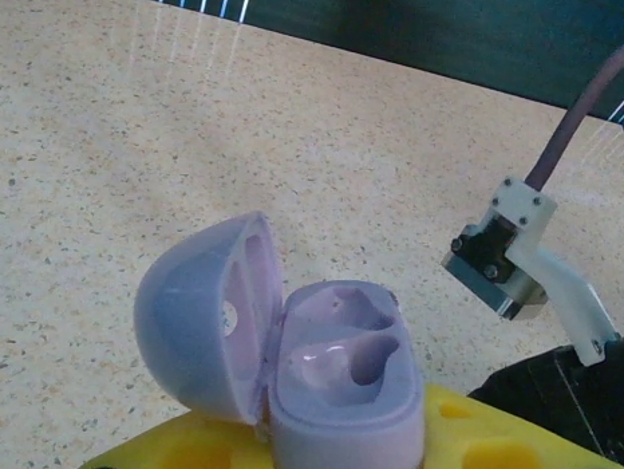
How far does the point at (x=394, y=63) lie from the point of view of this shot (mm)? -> 559 mm
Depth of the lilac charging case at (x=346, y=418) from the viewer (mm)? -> 60 mm
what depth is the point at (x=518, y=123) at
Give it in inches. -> 22.3 in
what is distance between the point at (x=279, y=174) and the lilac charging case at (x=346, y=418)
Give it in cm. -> 32.3 cm
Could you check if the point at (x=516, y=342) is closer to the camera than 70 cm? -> yes
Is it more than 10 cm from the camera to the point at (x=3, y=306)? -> yes
